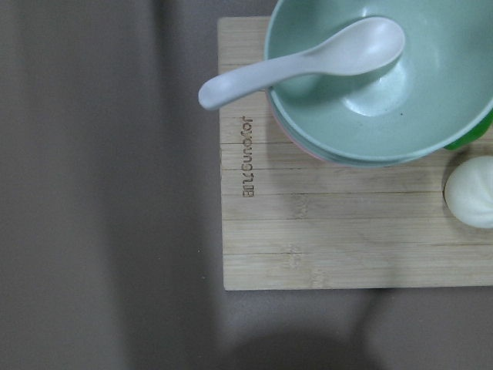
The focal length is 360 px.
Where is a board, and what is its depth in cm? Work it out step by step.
Location: (323, 232)
Opposite edges: (221, 191), (442, 188)
Apparent size = sqrt((442 - 221)^2 + (191 - 188)^2) = 221 px
True size: about 19.6 cm
Distance from the camera = focal length * true size / apparent size = 360 * 19.6 / 221 = 31.9 cm
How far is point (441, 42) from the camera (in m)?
0.24
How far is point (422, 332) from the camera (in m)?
0.33
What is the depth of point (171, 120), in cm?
32.2
